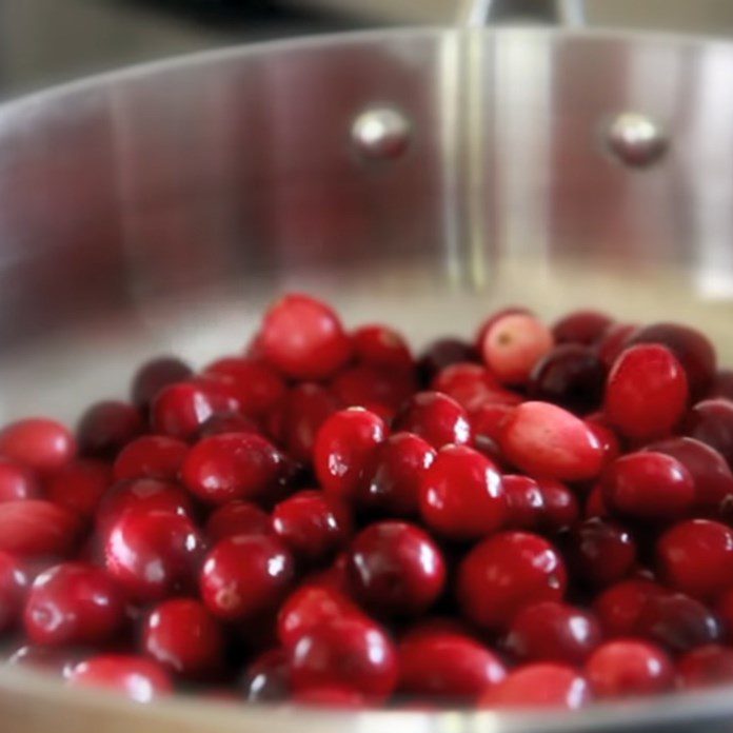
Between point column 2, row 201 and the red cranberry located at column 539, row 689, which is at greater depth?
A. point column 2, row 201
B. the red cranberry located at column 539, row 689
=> A.
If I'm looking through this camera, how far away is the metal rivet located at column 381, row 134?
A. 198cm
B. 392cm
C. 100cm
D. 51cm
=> D.
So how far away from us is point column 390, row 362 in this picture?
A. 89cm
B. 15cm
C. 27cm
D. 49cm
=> D.
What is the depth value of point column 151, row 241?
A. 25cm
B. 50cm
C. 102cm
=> B.
